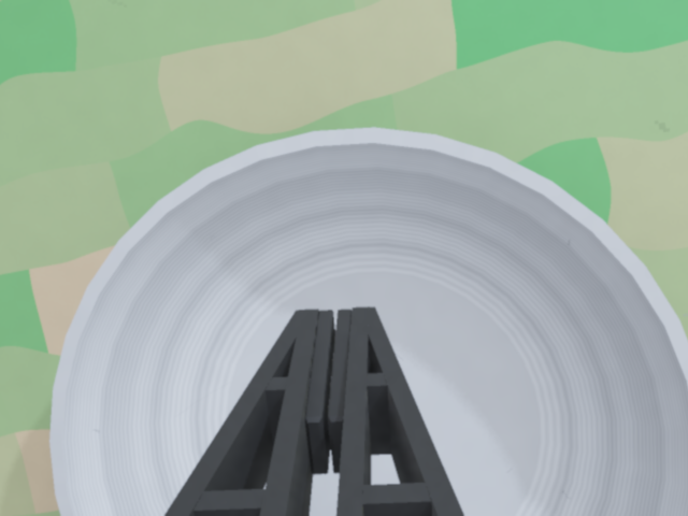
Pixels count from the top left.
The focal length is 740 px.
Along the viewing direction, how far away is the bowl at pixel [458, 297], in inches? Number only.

6.7

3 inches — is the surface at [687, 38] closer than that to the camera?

No.

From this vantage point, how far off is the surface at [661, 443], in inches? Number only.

5.9

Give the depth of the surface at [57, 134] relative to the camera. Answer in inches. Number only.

7.4

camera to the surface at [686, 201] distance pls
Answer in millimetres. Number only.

162

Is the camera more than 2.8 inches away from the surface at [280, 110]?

Yes.

